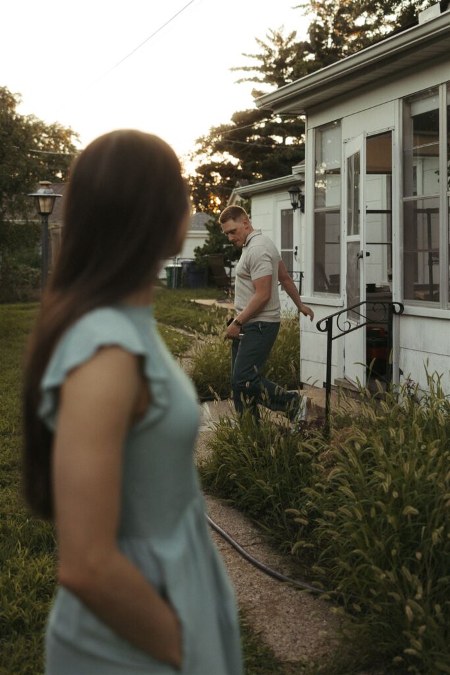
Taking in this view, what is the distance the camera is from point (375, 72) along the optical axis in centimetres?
709

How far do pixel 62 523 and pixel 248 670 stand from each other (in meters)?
2.41

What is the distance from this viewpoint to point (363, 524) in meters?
3.53

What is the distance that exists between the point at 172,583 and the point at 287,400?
202 inches

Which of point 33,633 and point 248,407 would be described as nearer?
point 33,633

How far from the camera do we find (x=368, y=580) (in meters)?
3.49

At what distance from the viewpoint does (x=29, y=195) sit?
16.8 m

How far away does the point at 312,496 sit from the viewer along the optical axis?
4.29m

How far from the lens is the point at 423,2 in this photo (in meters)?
22.7

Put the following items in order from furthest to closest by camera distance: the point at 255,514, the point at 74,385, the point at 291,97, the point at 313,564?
the point at 291,97 → the point at 255,514 → the point at 313,564 → the point at 74,385

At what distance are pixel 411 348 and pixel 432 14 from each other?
2931 millimetres

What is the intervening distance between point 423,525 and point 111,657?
7.87ft

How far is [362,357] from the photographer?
751 cm

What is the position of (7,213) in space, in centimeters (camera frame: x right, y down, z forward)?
(-498, -283, 1809)

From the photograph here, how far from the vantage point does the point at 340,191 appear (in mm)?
8133

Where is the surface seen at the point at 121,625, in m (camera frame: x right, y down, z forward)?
(-0.15, 0.43, 1.18)

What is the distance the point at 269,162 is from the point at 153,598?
3362cm

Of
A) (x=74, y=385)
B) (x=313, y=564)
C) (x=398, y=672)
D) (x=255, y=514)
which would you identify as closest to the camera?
(x=74, y=385)

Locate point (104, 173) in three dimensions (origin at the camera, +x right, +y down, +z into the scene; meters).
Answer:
(-0.20, -0.27, 1.31)

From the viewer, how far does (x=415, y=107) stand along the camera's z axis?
6.96 metres

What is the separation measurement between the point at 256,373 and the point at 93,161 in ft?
17.2

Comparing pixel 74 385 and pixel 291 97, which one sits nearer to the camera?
pixel 74 385
